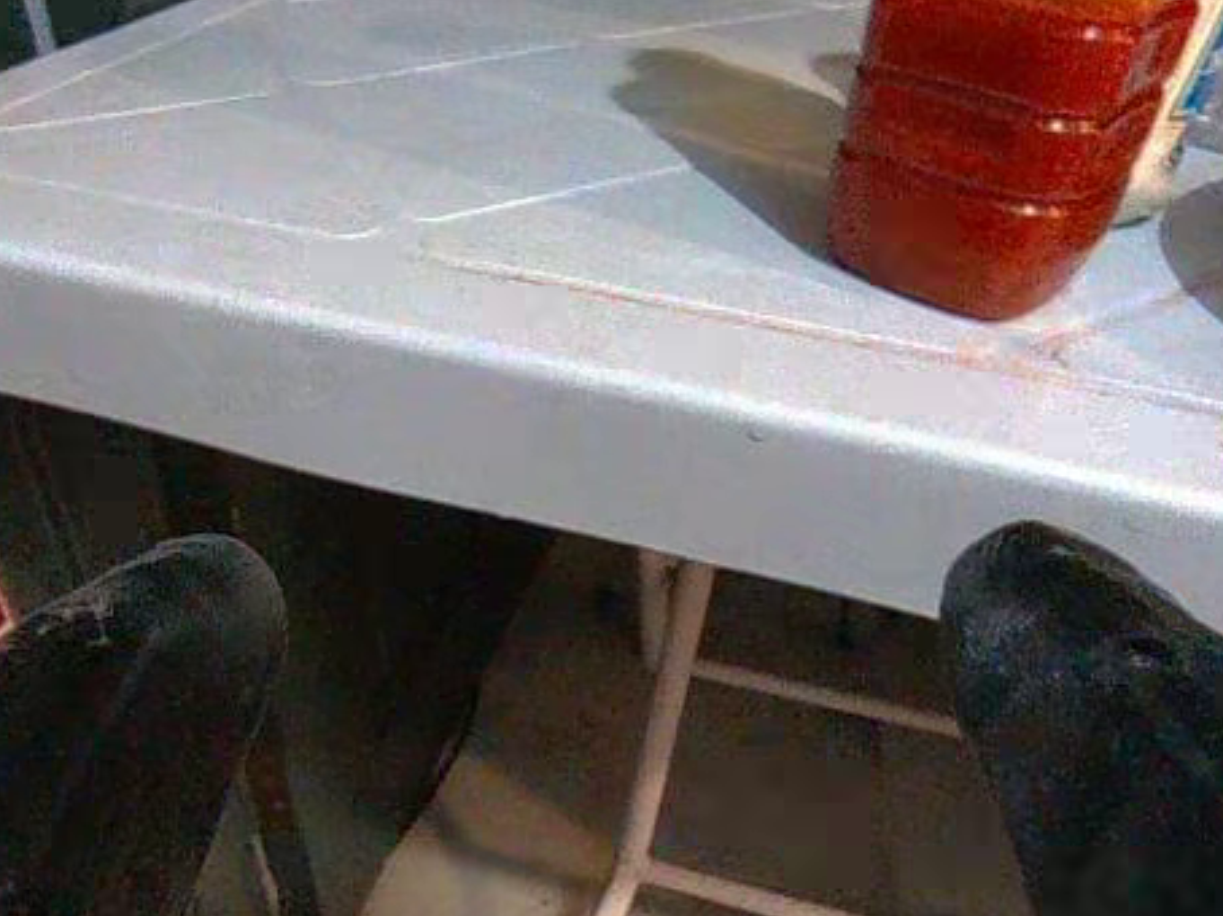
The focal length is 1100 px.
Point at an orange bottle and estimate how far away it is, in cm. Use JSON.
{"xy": [1030, 17], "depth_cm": 20.1}
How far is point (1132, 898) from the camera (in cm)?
7.1
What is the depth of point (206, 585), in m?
0.089
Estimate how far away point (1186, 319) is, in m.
0.243
